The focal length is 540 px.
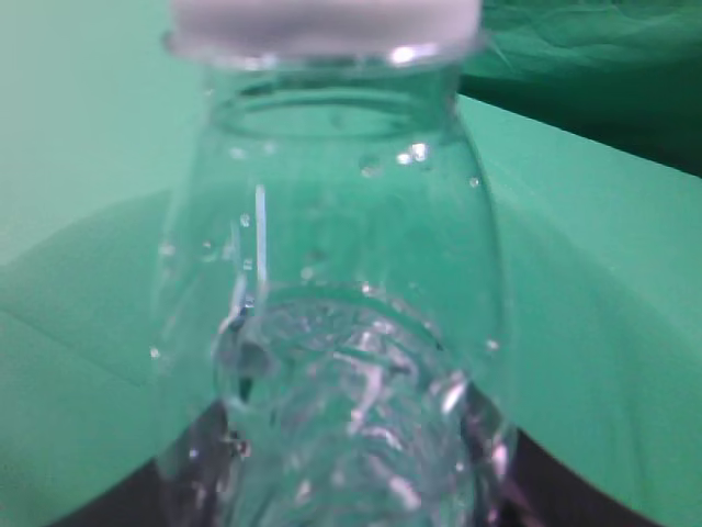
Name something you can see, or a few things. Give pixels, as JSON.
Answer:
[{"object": "water bottle", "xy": [330, 331]}]

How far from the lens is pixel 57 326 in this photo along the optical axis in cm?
25.0

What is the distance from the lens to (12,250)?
0.278 meters

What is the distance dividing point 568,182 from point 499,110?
0.103 meters

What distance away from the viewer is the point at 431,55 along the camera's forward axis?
0.465 m

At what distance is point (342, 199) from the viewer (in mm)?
343

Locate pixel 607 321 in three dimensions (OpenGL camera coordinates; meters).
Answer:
(0.139, -0.042, -0.297)

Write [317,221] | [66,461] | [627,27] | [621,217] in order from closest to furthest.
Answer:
[66,461], [317,221], [621,217], [627,27]

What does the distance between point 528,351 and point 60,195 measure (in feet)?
0.891

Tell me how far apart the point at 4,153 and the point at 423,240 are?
261 mm

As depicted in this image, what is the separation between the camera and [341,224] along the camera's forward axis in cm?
32.6

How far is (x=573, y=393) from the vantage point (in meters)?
0.260

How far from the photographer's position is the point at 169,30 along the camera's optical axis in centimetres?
47.6

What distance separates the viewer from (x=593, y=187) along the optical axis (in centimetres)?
39.0

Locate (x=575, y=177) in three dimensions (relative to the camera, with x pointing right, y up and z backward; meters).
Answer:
(0.163, 0.049, -0.396)

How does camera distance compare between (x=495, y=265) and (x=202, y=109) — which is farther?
(x=202, y=109)

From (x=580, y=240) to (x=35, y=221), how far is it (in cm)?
32.1

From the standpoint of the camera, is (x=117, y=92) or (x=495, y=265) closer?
(x=495, y=265)
